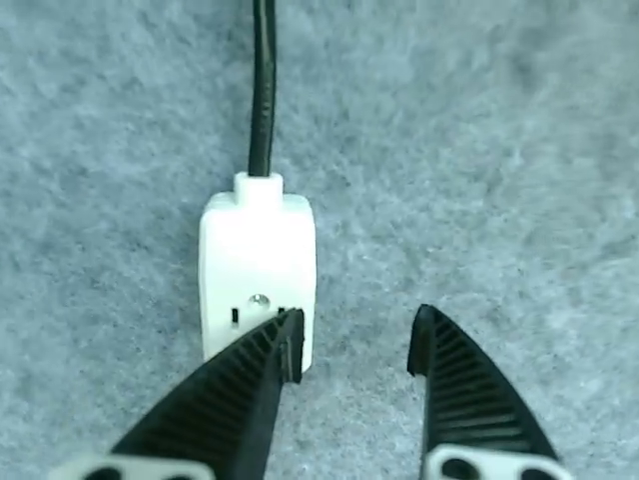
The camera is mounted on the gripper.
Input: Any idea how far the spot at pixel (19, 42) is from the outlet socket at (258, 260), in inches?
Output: About 3.0 in apart.
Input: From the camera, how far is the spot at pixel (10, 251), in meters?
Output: 0.126 m from the camera.
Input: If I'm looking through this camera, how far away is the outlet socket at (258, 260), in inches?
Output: Roughly 4.5 in.
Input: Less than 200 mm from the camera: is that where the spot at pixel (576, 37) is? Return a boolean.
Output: True
